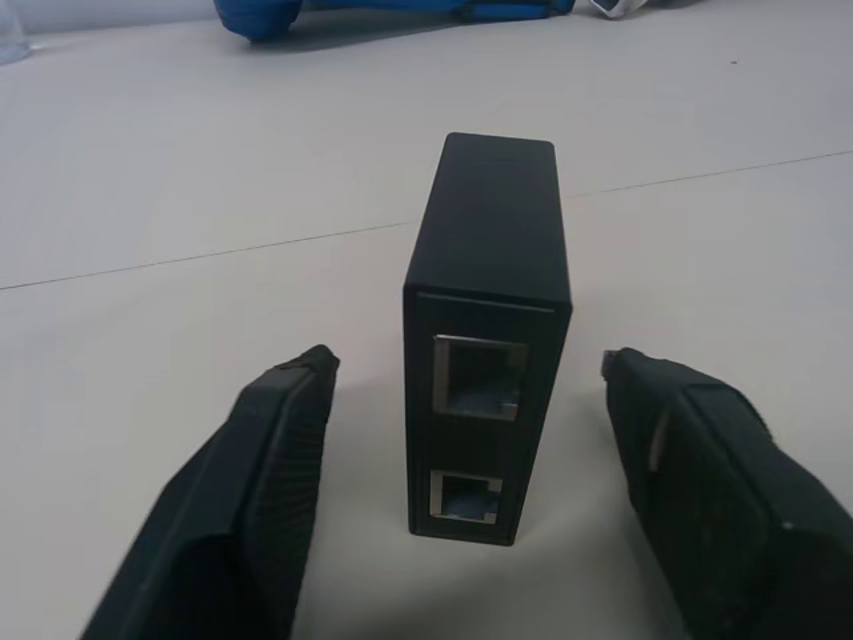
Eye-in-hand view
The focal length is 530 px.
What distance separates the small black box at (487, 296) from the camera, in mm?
Looks like 69 millimetres.

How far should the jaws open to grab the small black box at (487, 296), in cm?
2.2 centimetres, roughly.

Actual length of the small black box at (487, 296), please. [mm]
Around 80 millimetres, longest side.

